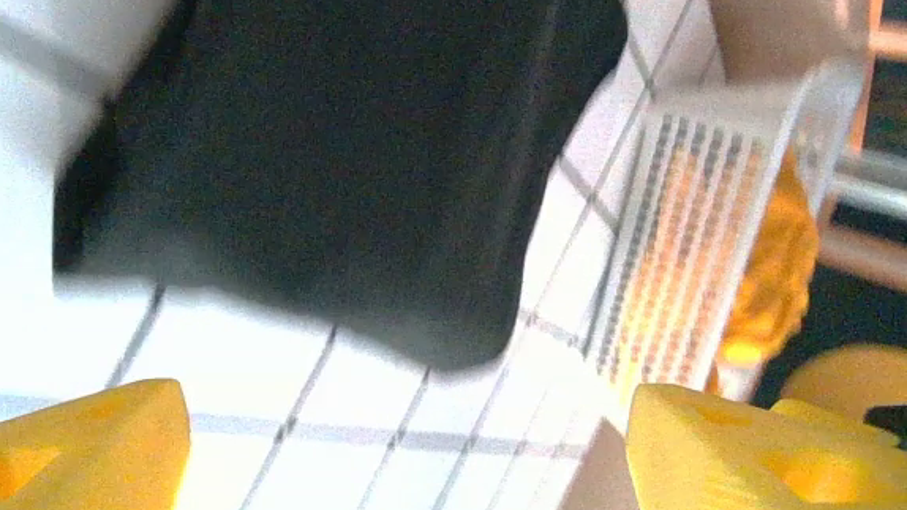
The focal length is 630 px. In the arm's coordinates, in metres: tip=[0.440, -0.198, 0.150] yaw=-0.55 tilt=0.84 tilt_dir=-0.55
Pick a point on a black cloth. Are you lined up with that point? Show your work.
Black cloth: pixel (335, 133)
Spot straight below the gripper: (45, 159)
Gap right in the image ≈ 0.081 m
Gap up in the image ≈ -0.007 m (as if seen from straight overhead; perspective puts the point's pixel above the landing spot)
Image right, in the arm's axes = (cos(yaw), sin(yaw)) = (cos(-0.55), sin(-0.55)) = (0.853, -0.523)
Image up, in the arm's axes = (-sin(yaw), cos(yaw)) = (0.523, 0.853)
Move = gap right * image right + gap up * image up = 0.081 * (0.853, -0.523) + (-0.007) * (0.523, 0.853) = (0.065, -0.048) m
Goal = tip + move = (0.440, -0.198) + (0.065, -0.048) = (0.505, -0.246) m
Length of the move = sqrt(0.065^2 + (-0.048)^2) = 0.081 m
Lined up (within 0.02 m)? 0.081 >= 0.02, so no
